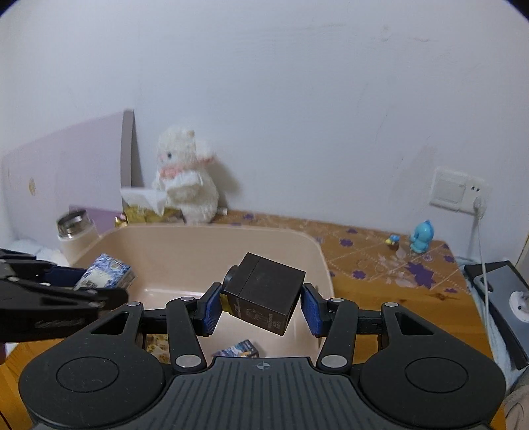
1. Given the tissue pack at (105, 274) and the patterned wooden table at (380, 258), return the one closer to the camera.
The tissue pack.
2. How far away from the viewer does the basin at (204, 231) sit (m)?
0.310 m.
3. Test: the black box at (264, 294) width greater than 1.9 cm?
Yes.
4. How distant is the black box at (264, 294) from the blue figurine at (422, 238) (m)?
0.445 m.
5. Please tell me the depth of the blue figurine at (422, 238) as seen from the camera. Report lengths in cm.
42.7 cm.
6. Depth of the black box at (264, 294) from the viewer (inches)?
4.5 in.
